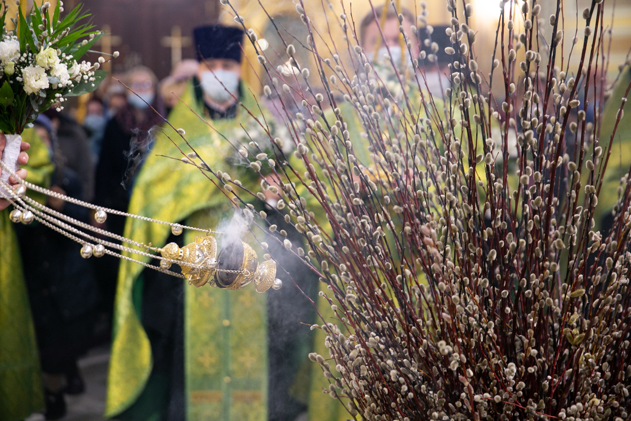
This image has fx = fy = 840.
farther from viewpoint the black clerical hat seen at (217, 42) vs pixel (225, 263): The black clerical hat seen at (217, 42).
the white face mask seen at (216, 86) distance from viewpoint: 3.56 m.
sensor-to-pixel (180, 182) distance: 3.53 m.
pixel (64, 347) range from camera: 4.27 m.
